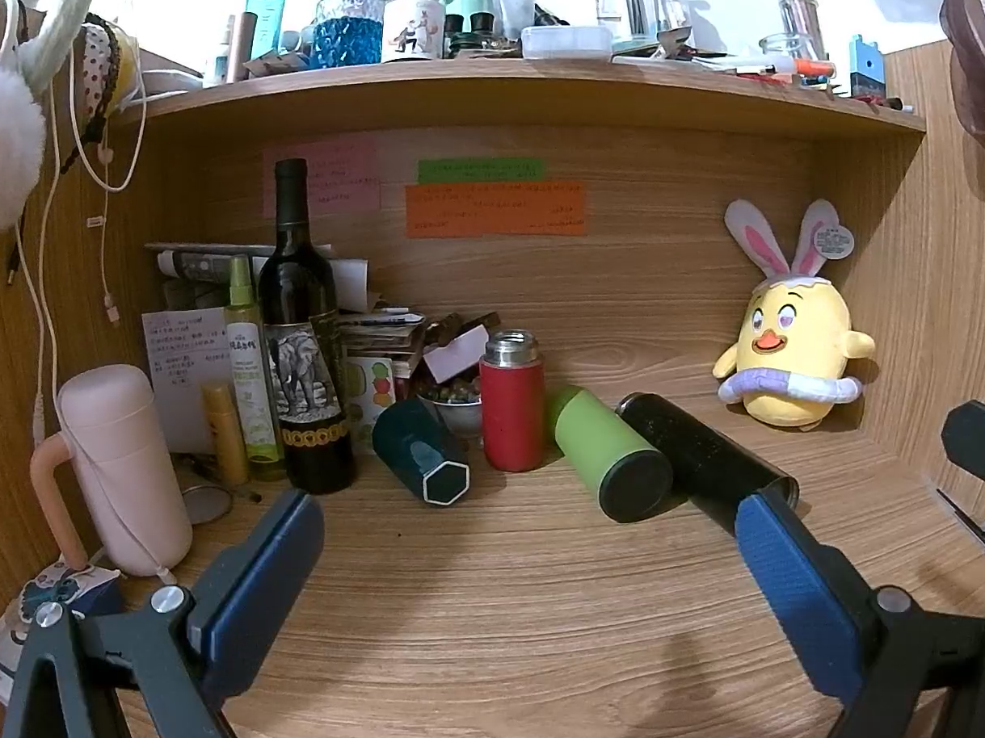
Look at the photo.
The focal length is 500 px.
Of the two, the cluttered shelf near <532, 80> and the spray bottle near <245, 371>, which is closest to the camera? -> the cluttered shelf
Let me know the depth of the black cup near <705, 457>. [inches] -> It's roughly 14.8 in from the lens.
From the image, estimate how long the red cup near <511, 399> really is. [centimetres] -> I'd guess 13.6 cm.
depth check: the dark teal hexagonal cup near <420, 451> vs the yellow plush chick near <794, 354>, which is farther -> It would be the yellow plush chick.
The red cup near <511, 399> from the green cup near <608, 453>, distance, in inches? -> My estimate is 4.3 in.
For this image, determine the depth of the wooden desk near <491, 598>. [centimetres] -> Around 30.5 cm.
